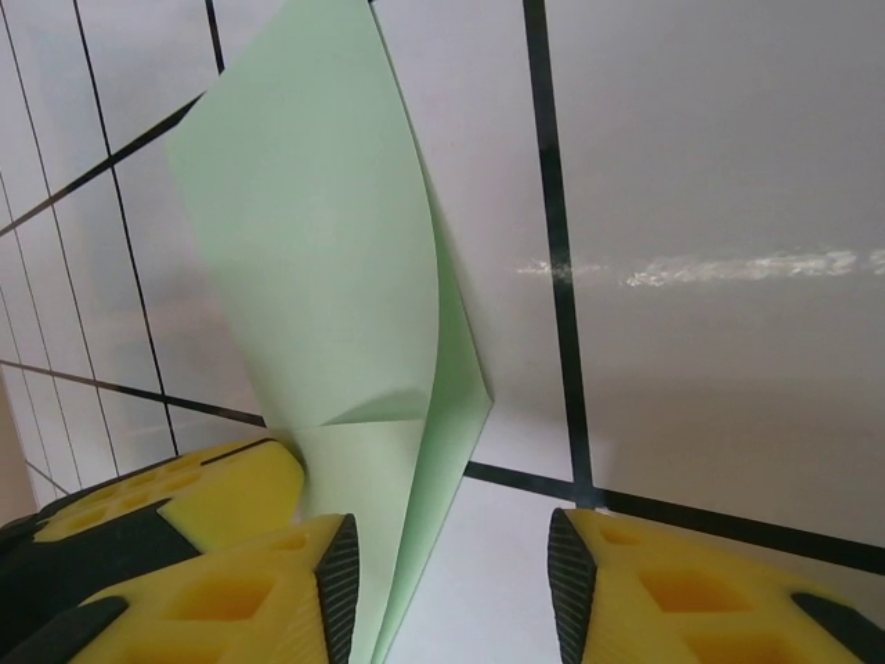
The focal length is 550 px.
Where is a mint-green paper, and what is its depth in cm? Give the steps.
Pixel: (296, 166)
Edges: (255, 41), (429, 549)
Size in pixels = sqrt((429 - 255)^2 + (549 - 41)^2) = 537 px
Physical size: about 13.5 cm
Depth = focal length * physical size / size in pixels = 550 * 13.5 / 537 = 13.8 cm
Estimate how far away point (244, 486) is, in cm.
14.7
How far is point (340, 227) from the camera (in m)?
0.130
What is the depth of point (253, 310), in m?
0.167
